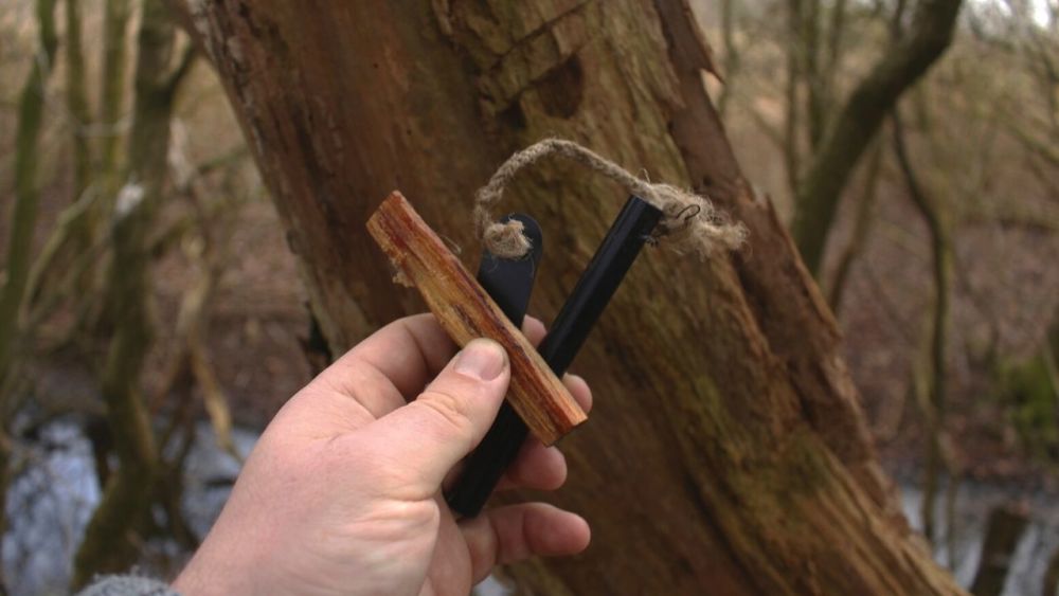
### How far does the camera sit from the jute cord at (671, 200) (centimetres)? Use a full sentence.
In camera coordinates, the jute cord at (671, 200) has a depth of 38.2 cm.

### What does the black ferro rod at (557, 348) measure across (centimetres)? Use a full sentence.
The breadth of the black ferro rod at (557, 348) is about 1.1 cm.

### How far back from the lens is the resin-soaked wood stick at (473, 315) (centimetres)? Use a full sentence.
From the lens, the resin-soaked wood stick at (473, 315) is about 38.5 cm away.

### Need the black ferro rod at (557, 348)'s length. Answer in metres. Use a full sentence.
The overall length of the black ferro rod at (557, 348) works out to 0.120 m.

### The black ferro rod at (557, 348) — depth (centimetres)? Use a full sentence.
The distance from the camera to the black ferro rod at (557, 348) is 39.7 cm.

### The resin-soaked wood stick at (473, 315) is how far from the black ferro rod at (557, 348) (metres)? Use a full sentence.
The actual distance between the black ferro rod at (557, 348) and the resin-soaked wood stick at (473, 315) is close to 0.032 m.

